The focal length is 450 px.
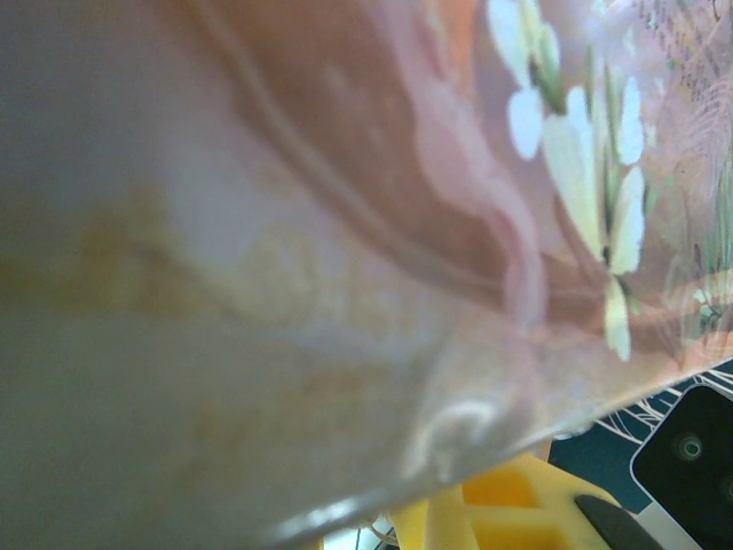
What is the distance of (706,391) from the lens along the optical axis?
0.470 ft

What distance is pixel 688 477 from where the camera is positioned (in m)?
0.141

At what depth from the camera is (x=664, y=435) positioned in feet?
0.487

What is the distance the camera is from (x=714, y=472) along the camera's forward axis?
0.137 meters

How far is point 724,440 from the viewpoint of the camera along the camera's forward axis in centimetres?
13.7
